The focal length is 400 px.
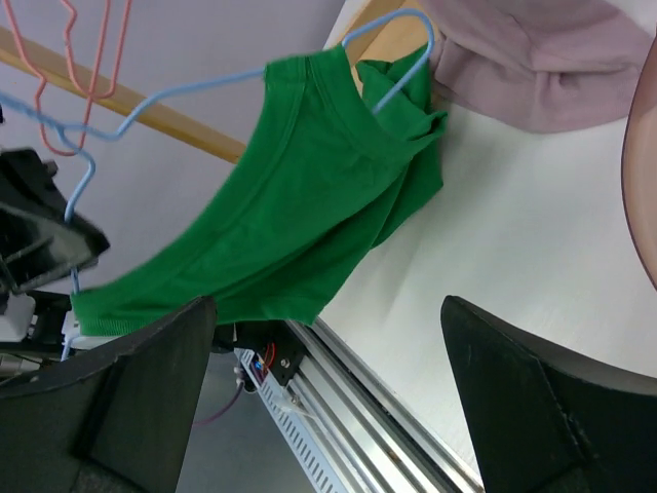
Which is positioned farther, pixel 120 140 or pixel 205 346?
pixel 120 140

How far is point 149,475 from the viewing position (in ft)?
0.310

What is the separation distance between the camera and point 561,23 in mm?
369

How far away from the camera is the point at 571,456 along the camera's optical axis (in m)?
0.069

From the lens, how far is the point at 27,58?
441 millimetres

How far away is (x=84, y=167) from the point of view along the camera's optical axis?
0.706 metres

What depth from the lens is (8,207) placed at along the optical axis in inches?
10.43

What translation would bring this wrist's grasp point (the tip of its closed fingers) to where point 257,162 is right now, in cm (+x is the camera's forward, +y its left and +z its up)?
(13.3, 5.1, 8.1)

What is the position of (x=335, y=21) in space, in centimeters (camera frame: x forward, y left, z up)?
(83.3, -0.5, 48.0)

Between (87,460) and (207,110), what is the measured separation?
794 mm

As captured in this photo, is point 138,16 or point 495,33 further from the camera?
point 138,16

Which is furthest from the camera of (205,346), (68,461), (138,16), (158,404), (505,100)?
(138,16)

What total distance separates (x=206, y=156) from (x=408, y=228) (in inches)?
19.29

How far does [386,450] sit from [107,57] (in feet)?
2.383

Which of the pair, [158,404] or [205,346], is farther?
[205,346]

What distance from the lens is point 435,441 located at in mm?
399

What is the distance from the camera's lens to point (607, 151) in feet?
1.162

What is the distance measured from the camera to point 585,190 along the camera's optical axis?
35.9cm

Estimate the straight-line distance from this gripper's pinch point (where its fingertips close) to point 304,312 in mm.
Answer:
250

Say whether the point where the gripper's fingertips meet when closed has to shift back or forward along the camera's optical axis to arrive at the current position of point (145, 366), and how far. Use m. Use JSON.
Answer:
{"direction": "back", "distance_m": 0.057}

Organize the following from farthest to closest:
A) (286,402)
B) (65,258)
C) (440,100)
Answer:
(286,402)
(440,100)
(65,258)

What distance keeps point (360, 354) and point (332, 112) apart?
1.063 ft

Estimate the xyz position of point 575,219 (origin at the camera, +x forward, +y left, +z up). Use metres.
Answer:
(0.358, -0.218, 0.029)

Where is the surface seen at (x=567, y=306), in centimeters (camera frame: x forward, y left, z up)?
(34.4, -20.2, -4.8)

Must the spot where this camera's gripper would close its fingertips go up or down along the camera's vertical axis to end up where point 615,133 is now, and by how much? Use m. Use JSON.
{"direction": "up", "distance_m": 0.124}

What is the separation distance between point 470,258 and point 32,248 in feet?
1.264

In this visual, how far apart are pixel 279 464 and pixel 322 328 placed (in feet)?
0.653
